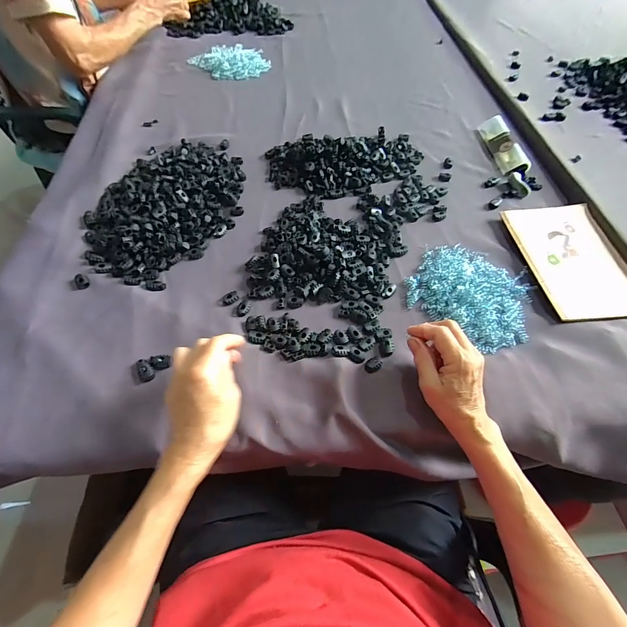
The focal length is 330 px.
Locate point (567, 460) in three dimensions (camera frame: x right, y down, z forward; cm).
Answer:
(31.1, 17.9, 40.7)

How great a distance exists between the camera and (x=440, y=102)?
0.765 metres

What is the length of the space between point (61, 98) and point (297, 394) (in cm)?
93.7

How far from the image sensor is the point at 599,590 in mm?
276

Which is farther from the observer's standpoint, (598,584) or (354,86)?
(354,86)

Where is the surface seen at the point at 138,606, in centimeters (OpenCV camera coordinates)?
(-14.0, 23.6, 26.8)

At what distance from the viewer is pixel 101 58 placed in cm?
70.9

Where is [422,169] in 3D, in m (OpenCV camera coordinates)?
(0.207, -0.272, 0.631)

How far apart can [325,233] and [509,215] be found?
0.305m

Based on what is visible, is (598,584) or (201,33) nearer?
(598,584)

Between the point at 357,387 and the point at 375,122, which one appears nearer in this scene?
the point at 357,387

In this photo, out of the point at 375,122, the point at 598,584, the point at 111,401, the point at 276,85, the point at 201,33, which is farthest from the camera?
the point at 201,33

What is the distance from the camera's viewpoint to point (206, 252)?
51.5 centimetres

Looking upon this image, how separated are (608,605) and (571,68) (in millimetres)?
1088

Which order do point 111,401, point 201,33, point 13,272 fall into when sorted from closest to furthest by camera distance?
point 111,401, point 13,272, point 201,33

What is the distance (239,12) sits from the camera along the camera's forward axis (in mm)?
995

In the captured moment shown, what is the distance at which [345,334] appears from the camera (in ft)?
1.415

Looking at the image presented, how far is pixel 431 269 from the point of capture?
0.487 metres

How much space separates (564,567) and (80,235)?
2.352 ft

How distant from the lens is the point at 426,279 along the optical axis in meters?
0.479

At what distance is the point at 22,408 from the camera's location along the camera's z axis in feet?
1.228

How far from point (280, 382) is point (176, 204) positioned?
343 mm

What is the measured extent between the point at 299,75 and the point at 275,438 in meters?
0.868
